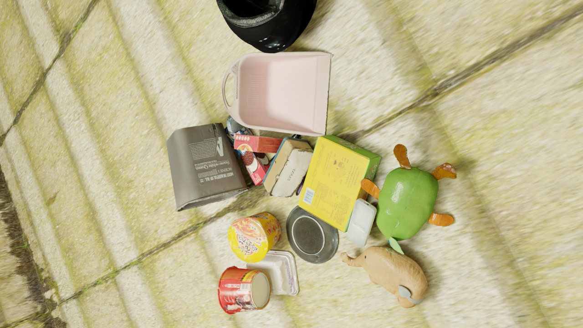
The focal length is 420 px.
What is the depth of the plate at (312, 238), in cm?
118.9
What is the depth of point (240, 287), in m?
1.16
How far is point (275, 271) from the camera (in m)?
1.25
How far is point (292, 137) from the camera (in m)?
1.19
